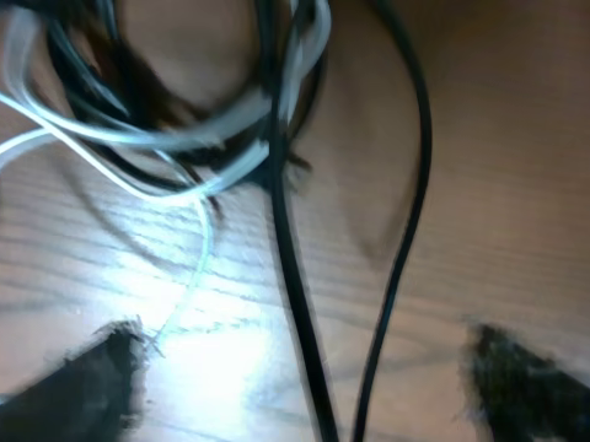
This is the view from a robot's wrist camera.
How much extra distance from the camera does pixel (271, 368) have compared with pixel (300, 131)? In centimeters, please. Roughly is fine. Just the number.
3
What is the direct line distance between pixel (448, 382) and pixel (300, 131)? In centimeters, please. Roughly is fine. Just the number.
15
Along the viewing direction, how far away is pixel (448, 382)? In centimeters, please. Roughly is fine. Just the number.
21
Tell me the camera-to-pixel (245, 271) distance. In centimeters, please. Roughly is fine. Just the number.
19
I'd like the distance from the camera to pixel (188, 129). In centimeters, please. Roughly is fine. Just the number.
16
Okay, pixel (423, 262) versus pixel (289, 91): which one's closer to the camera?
pixel (289, 91)
